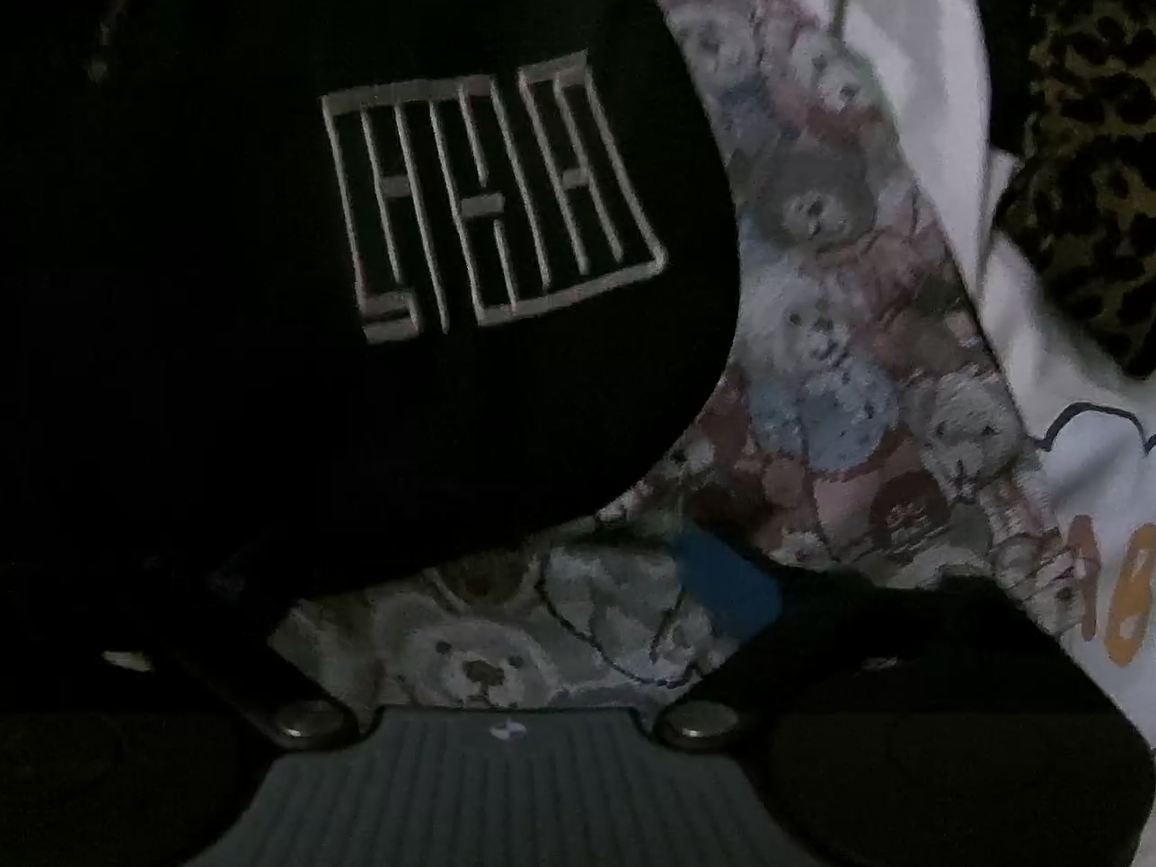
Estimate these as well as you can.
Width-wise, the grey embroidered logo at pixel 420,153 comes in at 0.079 m.
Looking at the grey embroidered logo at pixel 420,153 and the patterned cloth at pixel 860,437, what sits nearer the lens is the patterned cloth.
